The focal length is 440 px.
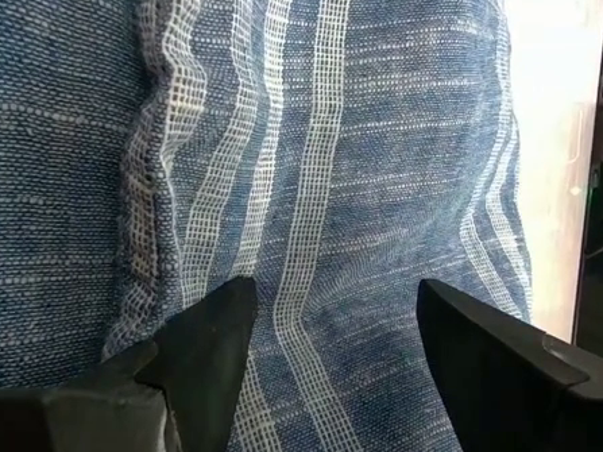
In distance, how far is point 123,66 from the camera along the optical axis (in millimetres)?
87

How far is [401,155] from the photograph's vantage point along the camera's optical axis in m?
0.126

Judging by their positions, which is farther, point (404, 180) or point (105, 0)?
point (404, 180)

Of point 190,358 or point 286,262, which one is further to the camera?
point 286,262

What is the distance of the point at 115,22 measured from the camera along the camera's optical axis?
0.278 feet

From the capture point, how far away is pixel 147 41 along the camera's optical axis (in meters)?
0.086

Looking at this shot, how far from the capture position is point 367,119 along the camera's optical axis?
4.72 inches

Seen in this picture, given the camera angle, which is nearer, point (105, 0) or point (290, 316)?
point (105, 0)

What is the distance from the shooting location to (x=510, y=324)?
7.9 cm

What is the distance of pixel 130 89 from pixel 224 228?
0.118ft

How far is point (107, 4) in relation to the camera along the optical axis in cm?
8.3

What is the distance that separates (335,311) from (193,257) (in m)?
0.045

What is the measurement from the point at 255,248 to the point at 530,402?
6.7 centimetres

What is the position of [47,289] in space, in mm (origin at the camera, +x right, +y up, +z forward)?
(-50, -12, 84)

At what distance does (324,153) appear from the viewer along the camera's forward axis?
0.376 ft

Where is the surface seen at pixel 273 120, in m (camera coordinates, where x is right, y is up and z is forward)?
(-0.007, 0.026, 0.106)

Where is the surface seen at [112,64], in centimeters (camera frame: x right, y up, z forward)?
(-3.8, 3.2, 8.6)

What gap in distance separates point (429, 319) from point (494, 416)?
27mm

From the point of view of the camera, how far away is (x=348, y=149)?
0.387ft

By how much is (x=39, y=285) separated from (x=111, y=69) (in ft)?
0.147

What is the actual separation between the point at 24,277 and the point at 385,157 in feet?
0.301
